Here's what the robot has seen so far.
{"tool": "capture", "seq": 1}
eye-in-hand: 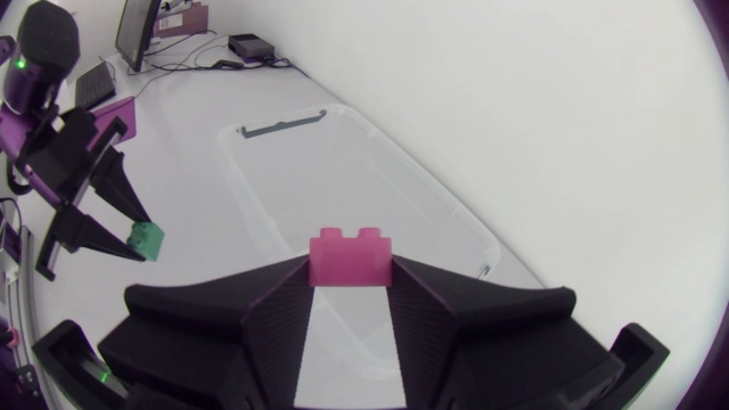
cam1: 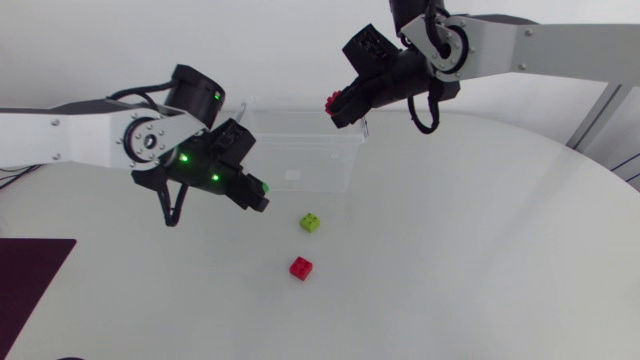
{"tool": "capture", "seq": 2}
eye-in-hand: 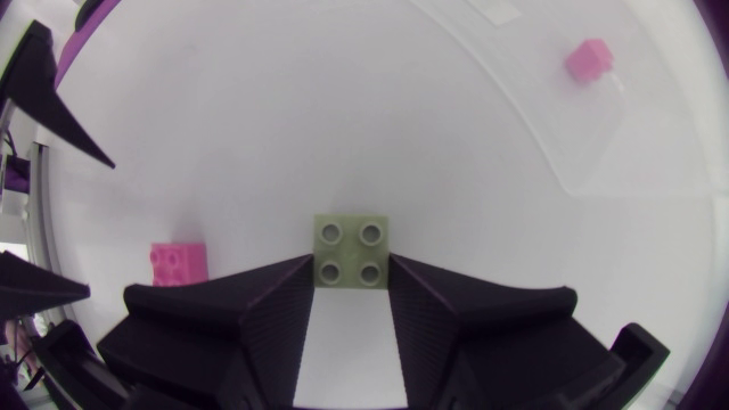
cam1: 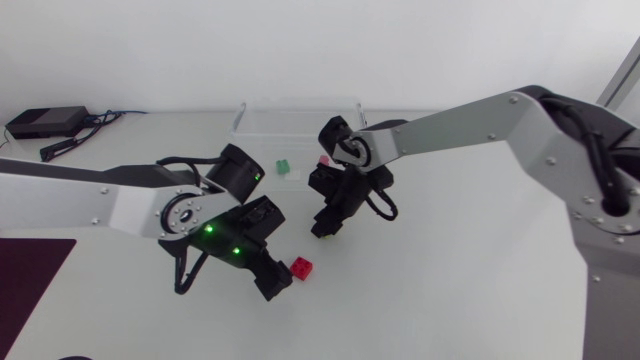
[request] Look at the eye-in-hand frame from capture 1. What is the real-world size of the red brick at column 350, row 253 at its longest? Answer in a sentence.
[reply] Lengthwise, the red brick at column 350, row 253 comes in at around 3.2 cm.
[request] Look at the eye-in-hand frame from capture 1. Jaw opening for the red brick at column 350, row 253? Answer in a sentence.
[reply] A grasp on the red brick at column 350, row 253 requires a jaw opening of about 2.0 cm.
